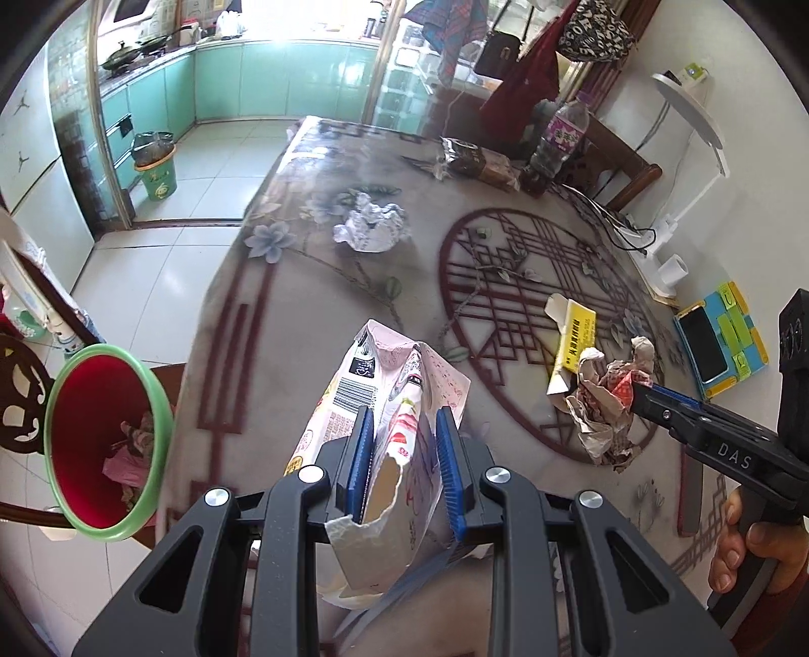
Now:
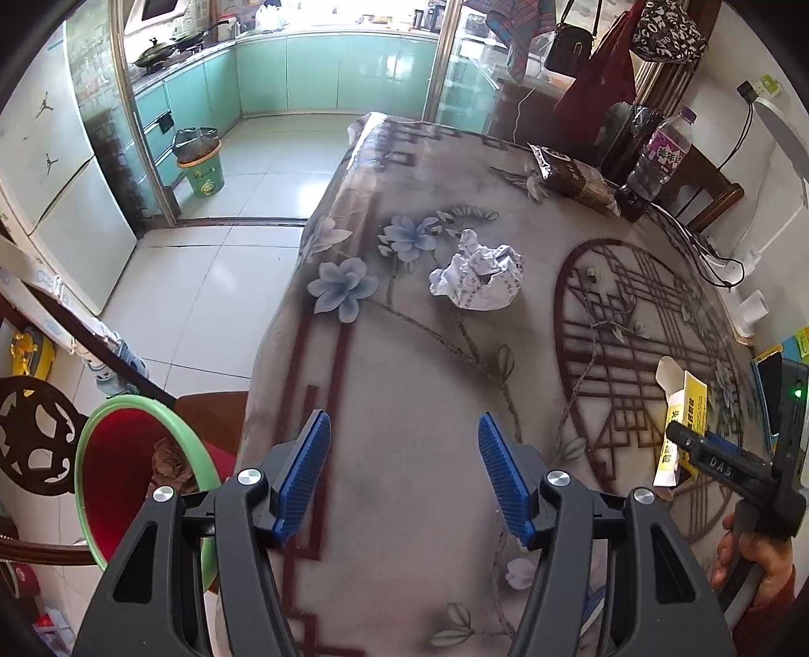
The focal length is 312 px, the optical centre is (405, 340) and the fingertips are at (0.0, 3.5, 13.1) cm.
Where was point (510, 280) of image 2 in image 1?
[393, 226]
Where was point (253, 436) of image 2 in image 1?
[198, 344]
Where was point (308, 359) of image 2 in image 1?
[242, 288]
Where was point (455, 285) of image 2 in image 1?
[353, 234]
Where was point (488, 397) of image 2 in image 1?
[376, 312]
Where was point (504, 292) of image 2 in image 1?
[388, 234]
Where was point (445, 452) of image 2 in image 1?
[341, 349]
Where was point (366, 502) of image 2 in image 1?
[279, 388]
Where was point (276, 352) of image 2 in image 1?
[219, 285]
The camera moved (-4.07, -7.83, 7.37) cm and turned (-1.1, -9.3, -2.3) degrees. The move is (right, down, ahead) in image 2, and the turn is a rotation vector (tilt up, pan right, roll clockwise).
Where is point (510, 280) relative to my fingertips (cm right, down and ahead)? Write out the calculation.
Match in image 1: (393, 226)
Lens distortion: too large to triangulate
Depth ≈ 23.4 cm
Right of the camera ≈ 8.4 cm
Down from the camera ≈ -4.7 cm
Offset = (right, down, depth) - fingertips = (8.4, -4.7, 23.4) - (0.0, 3.5, 13.1) = (8.4, -8.2, 10.3) cm
Would closing now pinch that exact spot? no
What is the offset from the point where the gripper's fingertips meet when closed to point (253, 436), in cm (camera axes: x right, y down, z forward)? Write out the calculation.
Match in image 1: (198, 344)
Lens distortion: too large to triangulate
Depth ≈ 19.7 cm
Right of the camera ≈ -10.9 cm
Down from the camera ≈ 7.0 cm
Offset = (right, down, depth) - fingertips = (-10.9, 7.0, 19.7) - (0.0, 3.5, 13.1) = (-10.9, 3.5, 6.6) cm
Would closing now pinch that exact spot? no
